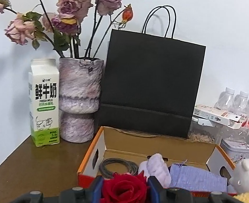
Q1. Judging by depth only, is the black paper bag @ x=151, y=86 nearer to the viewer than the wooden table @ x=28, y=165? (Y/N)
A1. N.

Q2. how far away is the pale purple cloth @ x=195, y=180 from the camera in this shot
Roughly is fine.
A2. 0.35 meters.

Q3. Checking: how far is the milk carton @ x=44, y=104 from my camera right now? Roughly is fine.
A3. 0.48 meters.

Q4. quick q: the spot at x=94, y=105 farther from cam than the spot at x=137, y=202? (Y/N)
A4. Y.

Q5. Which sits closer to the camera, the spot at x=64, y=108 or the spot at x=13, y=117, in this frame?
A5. The spot at x=64, y=108.

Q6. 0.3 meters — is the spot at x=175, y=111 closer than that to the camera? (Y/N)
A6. N.

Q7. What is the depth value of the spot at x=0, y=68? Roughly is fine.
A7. 0.62 meters.

